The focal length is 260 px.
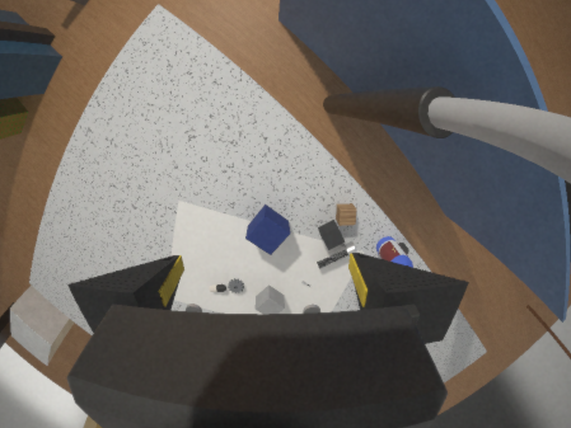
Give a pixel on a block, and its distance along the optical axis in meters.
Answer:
(267, 230), 0.401 meters

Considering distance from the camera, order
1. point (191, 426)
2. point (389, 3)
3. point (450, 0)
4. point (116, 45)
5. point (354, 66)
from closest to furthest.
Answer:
point (191, 426), point (450, 0), point (389, 3), point (354, 66), point (116, 45)

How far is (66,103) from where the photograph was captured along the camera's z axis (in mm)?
1026

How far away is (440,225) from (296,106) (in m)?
1.107

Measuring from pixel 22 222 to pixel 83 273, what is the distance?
1707 mm

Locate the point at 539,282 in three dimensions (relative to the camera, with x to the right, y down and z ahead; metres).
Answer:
(0.901, 0.235, 0.601)

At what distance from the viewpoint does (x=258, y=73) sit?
1076 mm

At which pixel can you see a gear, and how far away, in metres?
(235, 286), 0.502 metres

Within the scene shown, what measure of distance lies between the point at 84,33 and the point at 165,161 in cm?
133.5

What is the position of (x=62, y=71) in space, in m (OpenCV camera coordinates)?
(-1.239, -0.805, 0.947)

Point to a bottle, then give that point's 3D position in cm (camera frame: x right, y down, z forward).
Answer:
(392, 252), at (18.6, 6.6, 43.0)

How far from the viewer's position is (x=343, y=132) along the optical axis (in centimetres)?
120.5

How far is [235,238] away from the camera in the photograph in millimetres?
461

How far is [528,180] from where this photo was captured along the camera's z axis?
39.9 cm

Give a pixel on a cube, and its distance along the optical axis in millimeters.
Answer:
(331, 235), 431 millimeters

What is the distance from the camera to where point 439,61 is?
0.405 metres

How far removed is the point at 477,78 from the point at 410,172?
1.009 metres

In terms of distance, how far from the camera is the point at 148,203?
1.399 feet

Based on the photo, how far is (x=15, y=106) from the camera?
90.7cm

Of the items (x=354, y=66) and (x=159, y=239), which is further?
(x=354, y=66)

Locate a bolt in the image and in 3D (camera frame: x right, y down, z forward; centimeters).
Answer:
[337,255], at (9.4, 7.5, 46.4)

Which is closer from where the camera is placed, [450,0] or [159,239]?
[450,0]
